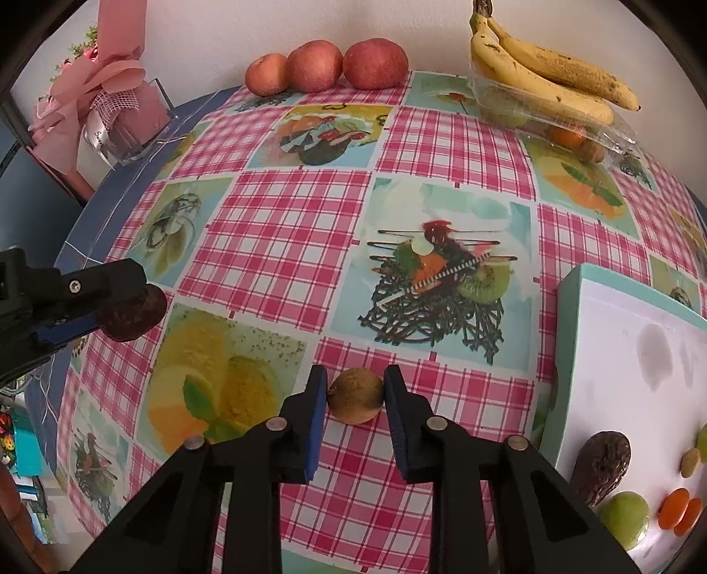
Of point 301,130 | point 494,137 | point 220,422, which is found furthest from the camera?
point 301,130

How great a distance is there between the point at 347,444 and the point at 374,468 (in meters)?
0.018

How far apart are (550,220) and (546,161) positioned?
2.95 inches

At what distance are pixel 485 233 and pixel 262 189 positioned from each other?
16.9cm

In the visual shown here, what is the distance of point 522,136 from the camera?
0.183 meters

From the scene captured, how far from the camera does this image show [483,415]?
0.116 meters

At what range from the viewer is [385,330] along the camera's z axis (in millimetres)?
141

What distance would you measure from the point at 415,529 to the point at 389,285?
13.5cm

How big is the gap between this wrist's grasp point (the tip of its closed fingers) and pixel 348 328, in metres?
0.028

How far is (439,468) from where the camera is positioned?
6.0 cm

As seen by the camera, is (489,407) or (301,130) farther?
(301,130)

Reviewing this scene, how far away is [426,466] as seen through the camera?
61 mm

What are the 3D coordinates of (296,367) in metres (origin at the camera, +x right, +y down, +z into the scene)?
(-0.030, 0.034, 0.140)

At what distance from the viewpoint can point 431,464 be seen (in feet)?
0.201

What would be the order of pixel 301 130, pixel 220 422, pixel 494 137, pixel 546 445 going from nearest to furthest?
pixel 546 445, pixel 220 422, pixel 494 137, pixel 301 130

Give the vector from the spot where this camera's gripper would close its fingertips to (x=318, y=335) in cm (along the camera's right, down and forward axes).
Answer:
(-2.0, -1.9, 1.6)

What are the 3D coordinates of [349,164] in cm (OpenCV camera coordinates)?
(-0.2, -10.5, 18.7)

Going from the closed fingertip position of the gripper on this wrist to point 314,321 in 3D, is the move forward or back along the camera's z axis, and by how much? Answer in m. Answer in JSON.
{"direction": "forward", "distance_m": 0.019}

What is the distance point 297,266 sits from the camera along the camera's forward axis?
0.164 meters

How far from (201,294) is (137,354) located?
77 millimetres

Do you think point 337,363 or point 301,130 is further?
point 301,130

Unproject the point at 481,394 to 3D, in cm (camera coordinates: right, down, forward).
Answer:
(6.5, 4.6, 12.0)

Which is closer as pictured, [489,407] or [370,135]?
[489,407]

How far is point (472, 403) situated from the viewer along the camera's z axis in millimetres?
119

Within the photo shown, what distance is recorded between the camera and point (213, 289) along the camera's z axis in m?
0.168

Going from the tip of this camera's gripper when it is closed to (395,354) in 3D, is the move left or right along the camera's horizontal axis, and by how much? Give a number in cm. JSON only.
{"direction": "right", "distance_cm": 2.1}

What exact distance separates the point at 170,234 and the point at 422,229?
0.695 feet
